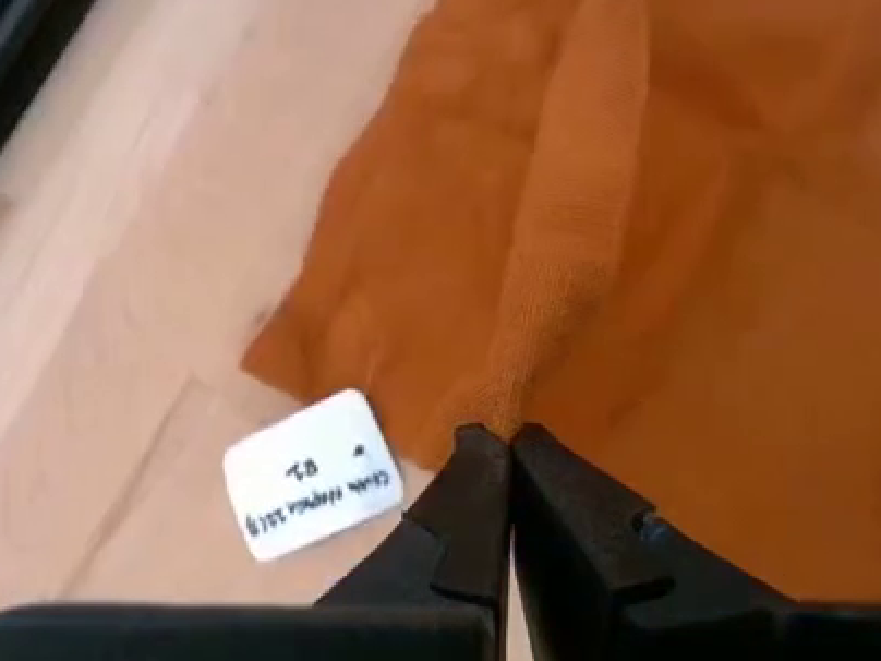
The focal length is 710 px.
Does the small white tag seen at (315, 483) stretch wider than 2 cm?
Yes.
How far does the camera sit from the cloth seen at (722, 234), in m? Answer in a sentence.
In camera coordinates, the cloth seen at (722, 234) has a depth of 0.185 m.
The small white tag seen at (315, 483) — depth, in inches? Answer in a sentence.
The small white tag seen at (315, 483) is at a depth of 7.9 in.
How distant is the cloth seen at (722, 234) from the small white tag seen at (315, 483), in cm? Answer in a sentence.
A string stretched from the small white tag seen at (315, 483) to the cloth seen at (722, 234) would measure 13.0 cm.
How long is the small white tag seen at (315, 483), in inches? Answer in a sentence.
At full length, the small white tag seen at (315, 483) measures close to 2.0 in.
